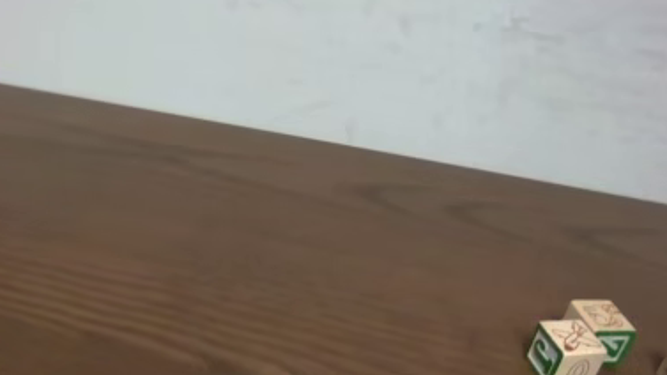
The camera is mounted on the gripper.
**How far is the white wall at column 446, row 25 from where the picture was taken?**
55.7 cm or so.

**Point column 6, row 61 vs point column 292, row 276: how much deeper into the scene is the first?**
I'd say 23.8 cm.

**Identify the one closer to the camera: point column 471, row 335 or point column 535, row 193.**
Going with point column 471, row 335.

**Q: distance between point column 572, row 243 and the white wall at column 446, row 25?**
I'd say 23.0 cm.

